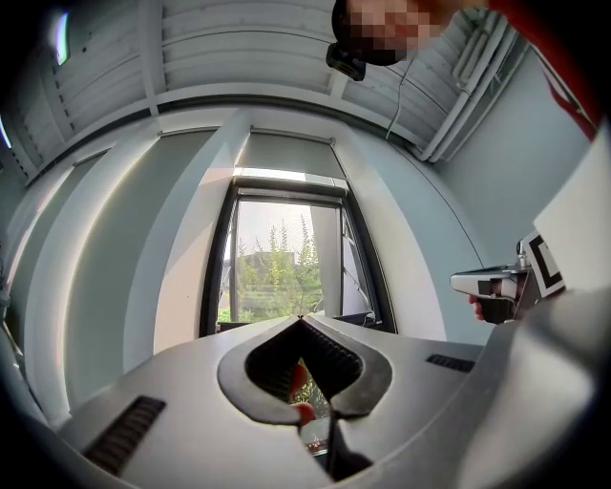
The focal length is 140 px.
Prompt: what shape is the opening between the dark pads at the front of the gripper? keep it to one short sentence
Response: it's roughly a teardrop, pointed at the top.

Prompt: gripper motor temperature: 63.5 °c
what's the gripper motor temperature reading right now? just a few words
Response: 63.5 °c

Prompt: For this image, determine the depth of point [323, 153]. Use millimetres.
Response: ~1070 mm

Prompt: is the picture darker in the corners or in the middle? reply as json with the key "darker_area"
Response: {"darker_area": "corners"}

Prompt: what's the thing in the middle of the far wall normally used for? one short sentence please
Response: it's a window, used to let in daylight and fresh air.

Prompt: Can you tell how far the pale grey panel @ [292, 153] is from the camera? Use millimetres.
Response: ~962 mm

